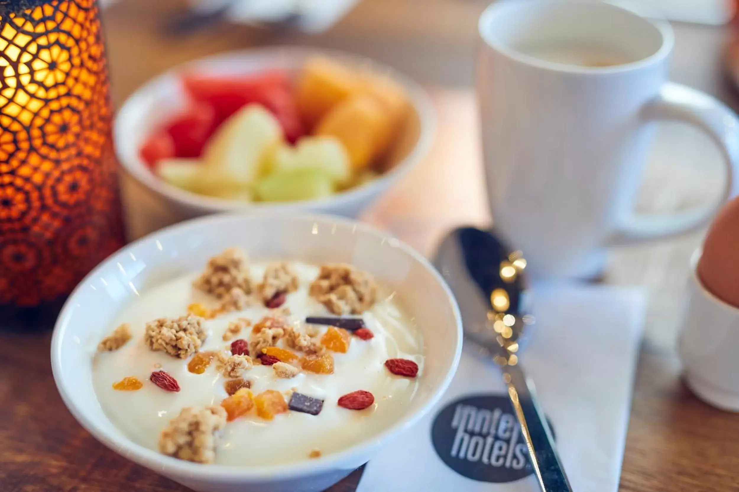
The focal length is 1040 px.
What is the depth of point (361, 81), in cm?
48.9
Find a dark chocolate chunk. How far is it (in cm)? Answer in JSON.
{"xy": [338, 322], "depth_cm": 33.5}
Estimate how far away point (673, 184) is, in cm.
46.5
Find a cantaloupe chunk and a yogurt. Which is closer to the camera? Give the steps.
Cantaloupe chunk: pixel (389, 104), depth: about 47.2 cm
Yogurt: pixel (210, 388), depth: about 31.2 cm
Comparison: 31.2 < 47.2
Closer: yogurt
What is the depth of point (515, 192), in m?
0.398
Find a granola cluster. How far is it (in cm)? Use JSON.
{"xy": [343, 289], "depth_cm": 34.2}
